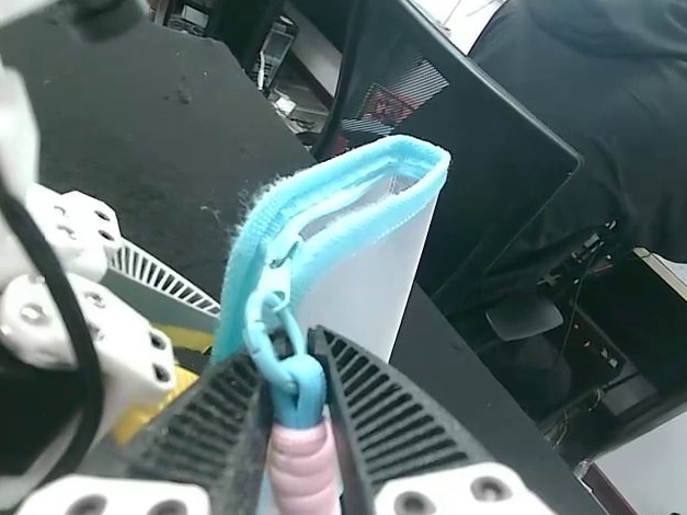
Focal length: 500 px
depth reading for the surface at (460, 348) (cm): 47.2
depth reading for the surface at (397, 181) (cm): 16.2
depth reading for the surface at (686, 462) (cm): 119.0
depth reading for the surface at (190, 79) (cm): 53.6
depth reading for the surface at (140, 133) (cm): 42.9
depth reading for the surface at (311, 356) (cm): 11.1
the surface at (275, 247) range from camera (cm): 13.2
